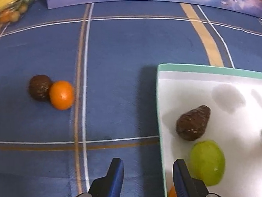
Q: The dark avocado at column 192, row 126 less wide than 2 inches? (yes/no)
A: yes
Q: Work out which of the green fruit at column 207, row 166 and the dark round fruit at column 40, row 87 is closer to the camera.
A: the green fruit
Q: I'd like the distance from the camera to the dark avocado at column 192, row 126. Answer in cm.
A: 19.7 centimetres
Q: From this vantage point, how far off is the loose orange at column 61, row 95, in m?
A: 0.197 metres
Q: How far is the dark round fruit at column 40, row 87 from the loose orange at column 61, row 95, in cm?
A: 3.6 centimetres
